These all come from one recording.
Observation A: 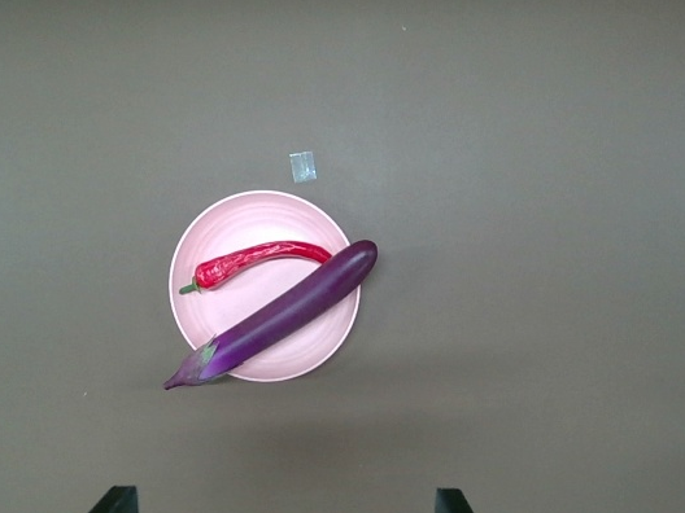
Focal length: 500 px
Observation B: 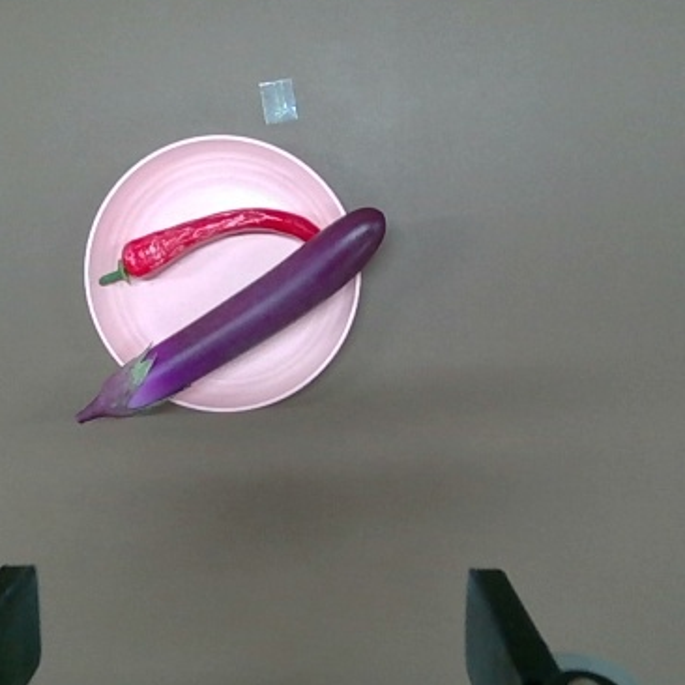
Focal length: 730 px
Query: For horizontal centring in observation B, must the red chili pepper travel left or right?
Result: right
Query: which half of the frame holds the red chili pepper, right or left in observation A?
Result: left
